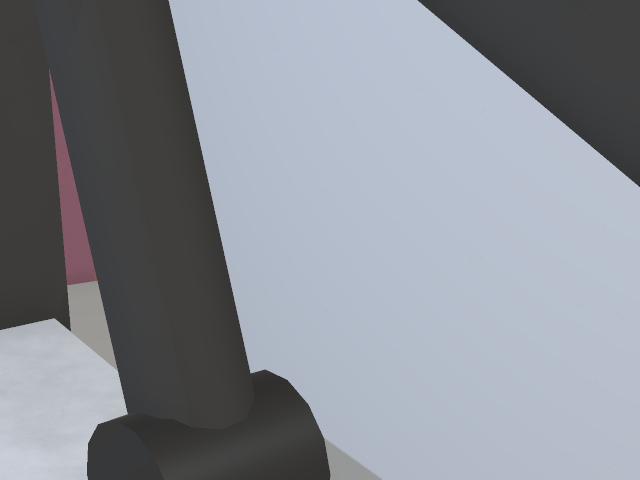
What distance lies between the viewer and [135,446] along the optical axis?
51.7 centimetres

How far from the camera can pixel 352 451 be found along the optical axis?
912 millimetres

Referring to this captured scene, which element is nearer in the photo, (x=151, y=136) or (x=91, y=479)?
(x=151, y=136)

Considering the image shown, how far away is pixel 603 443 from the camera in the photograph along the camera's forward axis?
0.690m

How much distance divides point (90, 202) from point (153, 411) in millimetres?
82

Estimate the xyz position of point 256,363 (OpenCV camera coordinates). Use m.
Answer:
(-0.046, 0.090, 1.012)

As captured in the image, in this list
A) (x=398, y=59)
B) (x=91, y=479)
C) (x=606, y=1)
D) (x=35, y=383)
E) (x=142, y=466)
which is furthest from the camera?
(x=35, y=383)

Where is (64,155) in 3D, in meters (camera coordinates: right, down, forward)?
(-0.586, -0.194, 3.203)

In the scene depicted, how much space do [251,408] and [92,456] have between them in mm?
66

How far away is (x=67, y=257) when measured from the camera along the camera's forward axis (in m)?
3.275

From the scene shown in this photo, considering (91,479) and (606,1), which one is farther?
(91,479)

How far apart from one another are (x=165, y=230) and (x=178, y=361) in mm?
49

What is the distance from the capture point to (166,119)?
1.713 feet

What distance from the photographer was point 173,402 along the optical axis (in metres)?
0.524

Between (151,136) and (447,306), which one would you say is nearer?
(151,136)

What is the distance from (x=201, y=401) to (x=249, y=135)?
0.452 meters

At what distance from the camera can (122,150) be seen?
0.517 m

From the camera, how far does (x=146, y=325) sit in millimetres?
523

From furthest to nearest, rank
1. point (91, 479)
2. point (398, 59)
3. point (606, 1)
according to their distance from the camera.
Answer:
1. point (398, 59)
2. point (91, 479)
3. point (606, 1)

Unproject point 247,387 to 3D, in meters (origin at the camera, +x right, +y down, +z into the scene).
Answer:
(-0.028, 0.057, 0.540)

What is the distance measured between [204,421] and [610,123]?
0.265 metres

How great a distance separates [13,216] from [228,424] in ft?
1.660

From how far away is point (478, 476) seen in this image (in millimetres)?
790
